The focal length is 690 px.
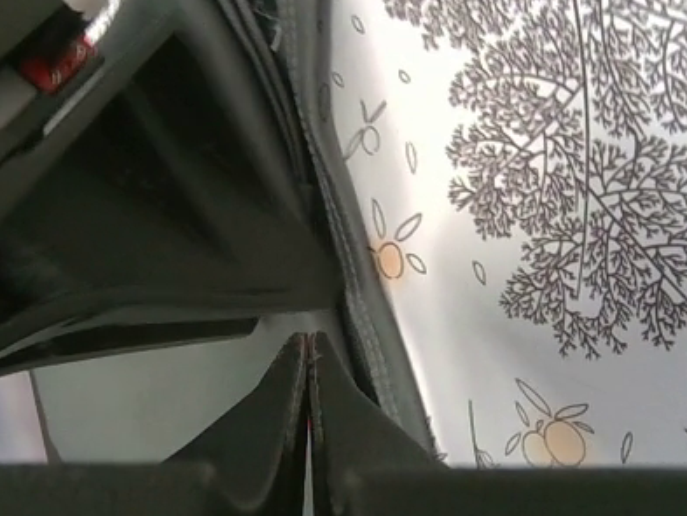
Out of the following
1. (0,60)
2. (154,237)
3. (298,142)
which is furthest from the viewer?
(298,142)

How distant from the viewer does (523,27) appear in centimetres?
14.0

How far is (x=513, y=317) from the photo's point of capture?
0.153 metres

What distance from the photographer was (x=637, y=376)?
133 mm

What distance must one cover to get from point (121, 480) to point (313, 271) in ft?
0.452

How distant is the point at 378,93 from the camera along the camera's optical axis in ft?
0.569

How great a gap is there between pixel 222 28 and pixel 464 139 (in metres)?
0.076

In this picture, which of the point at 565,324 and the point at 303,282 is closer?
the point at 565,324

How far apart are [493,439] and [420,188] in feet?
0.204

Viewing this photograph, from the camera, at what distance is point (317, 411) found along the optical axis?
9.9cm

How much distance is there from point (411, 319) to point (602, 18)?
0.272ft

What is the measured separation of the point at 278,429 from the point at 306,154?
0.109m

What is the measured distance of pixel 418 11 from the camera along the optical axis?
16.0 cm

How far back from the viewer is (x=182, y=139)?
15.3 cm

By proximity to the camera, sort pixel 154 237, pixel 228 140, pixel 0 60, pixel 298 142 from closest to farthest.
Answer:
pixel 0 60, pixel 154 237, pixel 228 140, pixel 298 142

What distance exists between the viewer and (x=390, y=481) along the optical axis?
0.033 metres

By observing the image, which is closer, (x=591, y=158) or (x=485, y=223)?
(x=591, y=158)

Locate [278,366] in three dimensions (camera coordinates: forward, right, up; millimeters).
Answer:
(121, -11, -19)

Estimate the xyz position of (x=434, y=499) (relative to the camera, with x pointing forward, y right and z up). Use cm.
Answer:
(3.3, 0.4, -1.1)

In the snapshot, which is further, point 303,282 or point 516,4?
point 303,282

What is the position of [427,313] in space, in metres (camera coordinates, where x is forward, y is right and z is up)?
(0.172, 0.021, -0.014)

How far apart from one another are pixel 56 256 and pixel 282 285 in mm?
55

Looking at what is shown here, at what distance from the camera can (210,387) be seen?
240 millimetres
